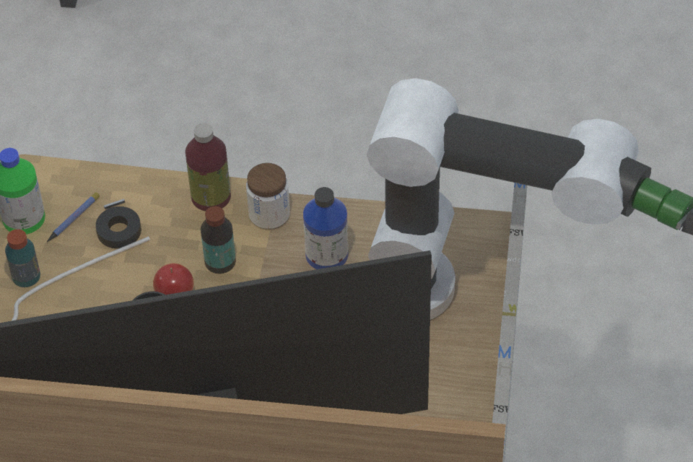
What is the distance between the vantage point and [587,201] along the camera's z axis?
2.869 meters

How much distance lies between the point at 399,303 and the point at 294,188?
1.784 m

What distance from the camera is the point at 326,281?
2.552 m

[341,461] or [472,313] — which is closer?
[341,461]

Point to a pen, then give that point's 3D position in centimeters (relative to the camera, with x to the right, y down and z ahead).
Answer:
(74,216), at (-44.0, -2.4, 322.9)

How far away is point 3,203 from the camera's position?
10.378ft

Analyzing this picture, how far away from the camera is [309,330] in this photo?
2629mm

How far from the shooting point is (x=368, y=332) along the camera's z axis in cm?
265.9

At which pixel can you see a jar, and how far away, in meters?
[268, 195], 3.148 meters

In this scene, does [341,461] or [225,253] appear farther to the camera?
[225,253]

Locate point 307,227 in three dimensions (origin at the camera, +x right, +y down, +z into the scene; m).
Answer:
(-0.060, -0.006, 3.093)

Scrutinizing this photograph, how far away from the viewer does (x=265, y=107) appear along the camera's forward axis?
4.530 m

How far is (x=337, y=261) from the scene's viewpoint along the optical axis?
3151 millimetres

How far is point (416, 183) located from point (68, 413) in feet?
2.059

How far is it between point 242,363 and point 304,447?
7.80 inches

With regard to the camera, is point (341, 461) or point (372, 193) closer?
point (341, 461)

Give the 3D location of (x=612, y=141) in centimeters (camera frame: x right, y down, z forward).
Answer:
(38.3, -12.9, 287.3)

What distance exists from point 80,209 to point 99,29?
1.526m

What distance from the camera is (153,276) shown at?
10.381 ft
